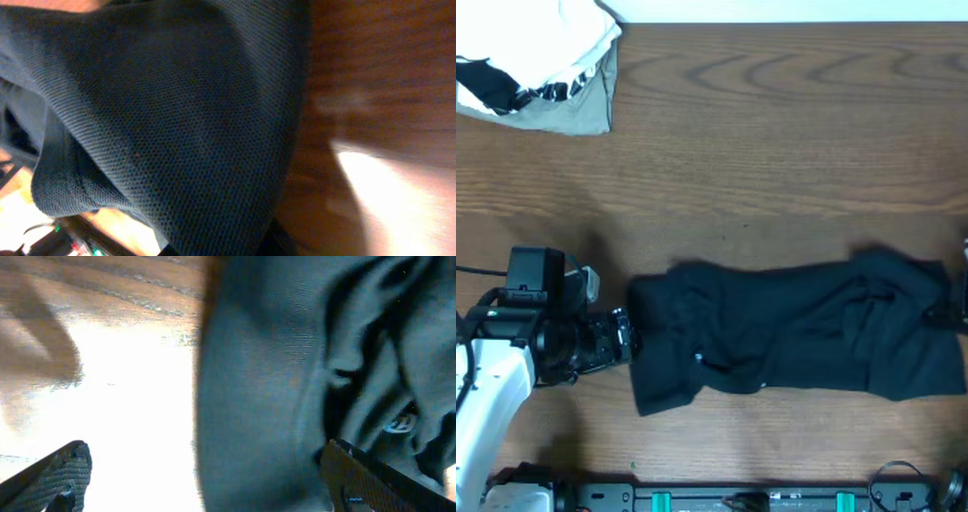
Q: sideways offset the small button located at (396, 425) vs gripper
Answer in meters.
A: Right 0.118 m
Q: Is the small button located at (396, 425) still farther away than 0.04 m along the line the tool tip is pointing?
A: Yes
